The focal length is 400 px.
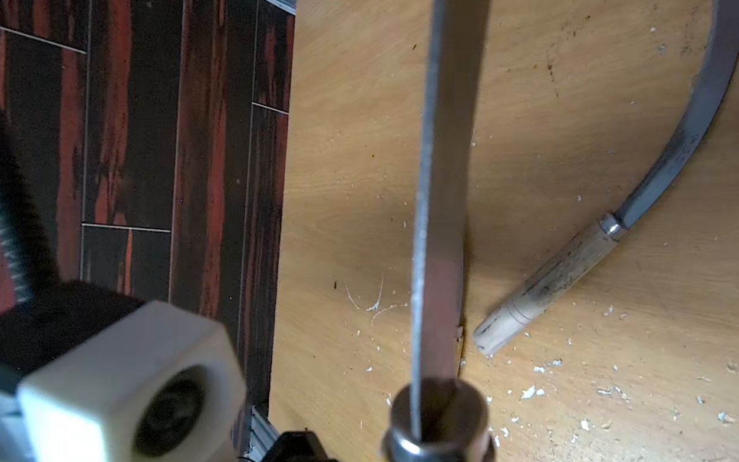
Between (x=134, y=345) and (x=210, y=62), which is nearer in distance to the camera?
(x=134, y=345)

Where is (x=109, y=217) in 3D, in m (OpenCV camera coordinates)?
(-0.393, -0.014, 0.675)

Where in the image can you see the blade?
(441, 166)

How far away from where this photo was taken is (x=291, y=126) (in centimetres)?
72.6

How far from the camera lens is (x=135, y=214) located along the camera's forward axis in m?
0.69

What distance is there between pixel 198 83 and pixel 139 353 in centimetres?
74.0

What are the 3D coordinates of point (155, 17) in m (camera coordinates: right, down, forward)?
(-0.324, -0.303, 0.701)

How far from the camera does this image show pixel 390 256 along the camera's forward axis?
445 mm

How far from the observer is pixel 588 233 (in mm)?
234

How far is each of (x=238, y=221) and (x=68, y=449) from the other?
731 millimetres

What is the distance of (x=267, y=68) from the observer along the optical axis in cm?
79.6

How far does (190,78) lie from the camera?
72.9 cm

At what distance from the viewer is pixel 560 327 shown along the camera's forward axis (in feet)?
0.85

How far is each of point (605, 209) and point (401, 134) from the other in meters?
0.25

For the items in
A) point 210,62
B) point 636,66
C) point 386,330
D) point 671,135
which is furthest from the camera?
point 210,62

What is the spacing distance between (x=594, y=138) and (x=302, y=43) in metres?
0.57

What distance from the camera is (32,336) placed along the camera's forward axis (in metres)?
0.08

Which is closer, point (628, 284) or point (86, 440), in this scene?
point (86, 440)
